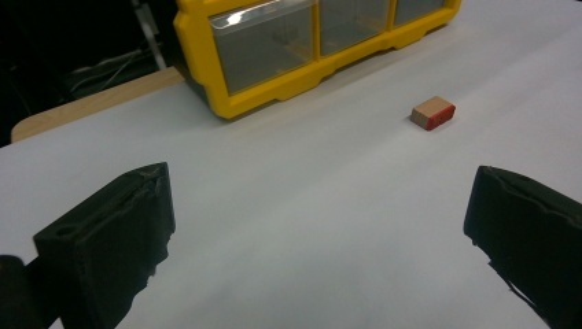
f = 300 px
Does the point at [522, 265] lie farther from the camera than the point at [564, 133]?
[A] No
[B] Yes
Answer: A
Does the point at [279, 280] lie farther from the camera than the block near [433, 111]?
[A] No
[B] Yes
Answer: A
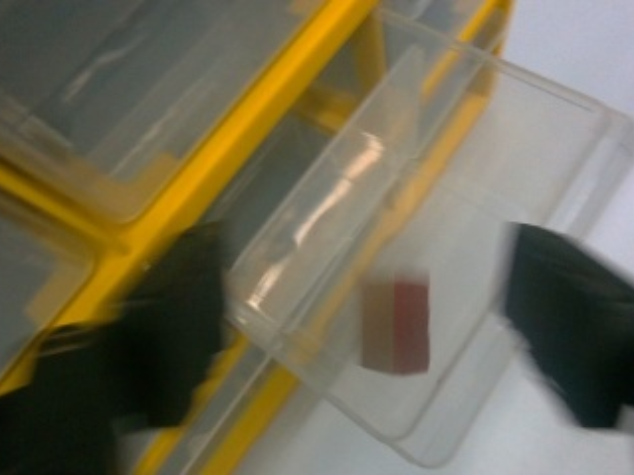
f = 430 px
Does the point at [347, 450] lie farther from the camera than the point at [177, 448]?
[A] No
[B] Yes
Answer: B
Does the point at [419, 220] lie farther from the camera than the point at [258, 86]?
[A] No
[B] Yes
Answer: B
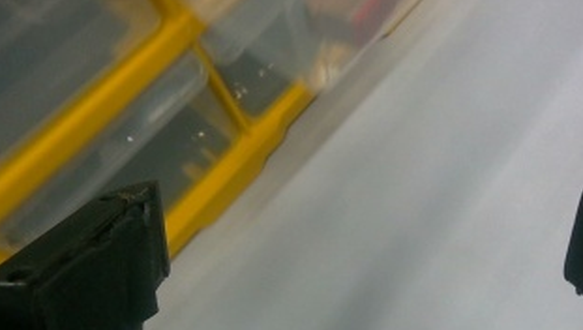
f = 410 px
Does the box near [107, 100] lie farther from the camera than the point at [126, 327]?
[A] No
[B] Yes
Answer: B
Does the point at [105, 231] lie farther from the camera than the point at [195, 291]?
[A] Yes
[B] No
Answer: B
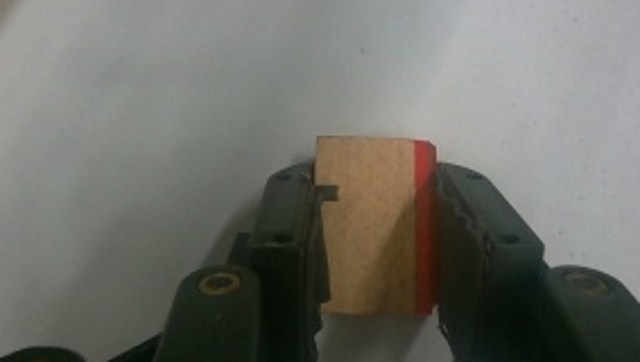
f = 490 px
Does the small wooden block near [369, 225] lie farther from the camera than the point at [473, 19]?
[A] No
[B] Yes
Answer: A
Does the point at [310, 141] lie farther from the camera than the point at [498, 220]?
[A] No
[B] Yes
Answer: B
